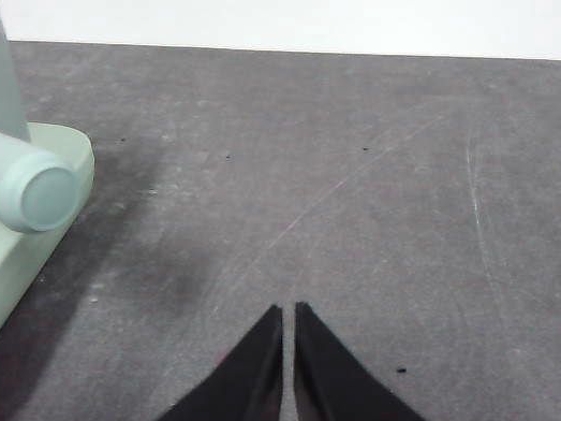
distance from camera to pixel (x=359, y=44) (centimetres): 67
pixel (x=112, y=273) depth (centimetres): 30
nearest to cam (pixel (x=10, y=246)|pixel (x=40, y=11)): pixel (x=10, y=246)
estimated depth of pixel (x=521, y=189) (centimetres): 39
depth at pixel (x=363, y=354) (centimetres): 26
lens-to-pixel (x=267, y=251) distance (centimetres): 32
